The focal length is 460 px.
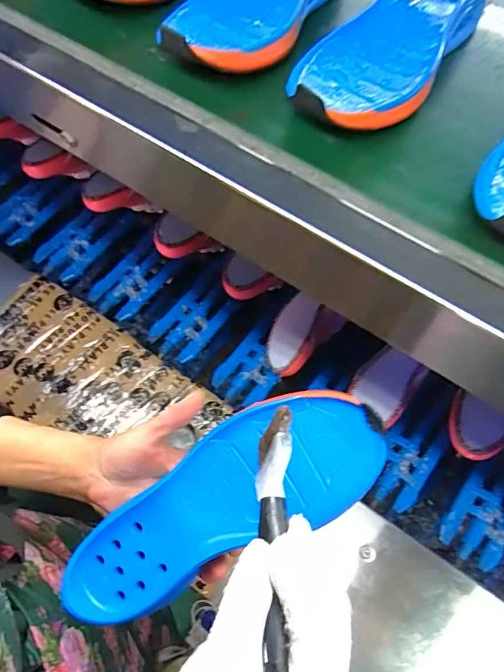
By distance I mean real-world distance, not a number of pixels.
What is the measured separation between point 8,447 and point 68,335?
41.4 centimetres

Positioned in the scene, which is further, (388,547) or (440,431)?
(440,431)

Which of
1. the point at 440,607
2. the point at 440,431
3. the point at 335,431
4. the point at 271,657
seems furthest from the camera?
the point at 440,431

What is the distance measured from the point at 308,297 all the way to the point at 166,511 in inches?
19.42

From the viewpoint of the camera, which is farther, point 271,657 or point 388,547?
point 388,547

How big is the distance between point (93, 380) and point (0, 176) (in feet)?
1.685

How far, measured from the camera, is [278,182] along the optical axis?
397 mm

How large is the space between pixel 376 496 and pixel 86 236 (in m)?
0.696

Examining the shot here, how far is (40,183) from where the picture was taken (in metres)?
0.932

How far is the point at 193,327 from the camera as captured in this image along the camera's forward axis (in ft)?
2.622

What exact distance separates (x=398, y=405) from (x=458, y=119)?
15.09 inches

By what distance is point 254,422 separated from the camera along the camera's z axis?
1.065ft

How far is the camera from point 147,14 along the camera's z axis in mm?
488

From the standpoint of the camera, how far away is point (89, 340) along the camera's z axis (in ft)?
2.458

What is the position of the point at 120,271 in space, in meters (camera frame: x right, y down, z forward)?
(-0.241, -0.105, 0.863)

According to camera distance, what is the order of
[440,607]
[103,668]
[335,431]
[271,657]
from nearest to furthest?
[271,657] < [335,431] < [103,668] < [440,607]

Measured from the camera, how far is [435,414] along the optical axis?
2.304 feet

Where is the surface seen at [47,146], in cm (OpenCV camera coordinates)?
(-38.3, -33.4, 92.4)

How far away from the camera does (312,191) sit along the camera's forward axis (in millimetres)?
393

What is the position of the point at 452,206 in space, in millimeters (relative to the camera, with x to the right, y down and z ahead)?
(156, -94, 389)

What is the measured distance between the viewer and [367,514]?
628 mm

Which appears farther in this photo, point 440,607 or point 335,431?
point 440,607

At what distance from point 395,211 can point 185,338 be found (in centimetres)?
47.4
